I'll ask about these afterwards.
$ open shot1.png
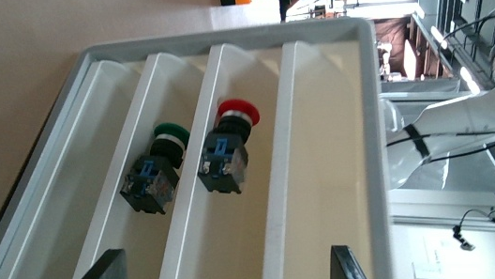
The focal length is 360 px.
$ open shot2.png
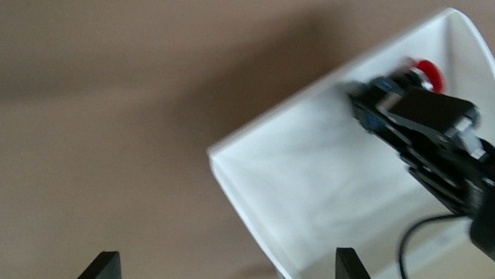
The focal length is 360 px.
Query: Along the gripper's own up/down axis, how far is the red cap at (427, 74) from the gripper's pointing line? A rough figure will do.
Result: 9 cm up.
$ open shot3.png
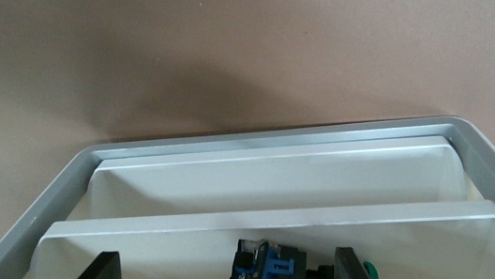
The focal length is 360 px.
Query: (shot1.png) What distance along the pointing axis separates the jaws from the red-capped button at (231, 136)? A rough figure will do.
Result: Around 13 cm forward.
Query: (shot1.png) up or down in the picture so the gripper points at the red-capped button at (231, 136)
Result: That's a move up.
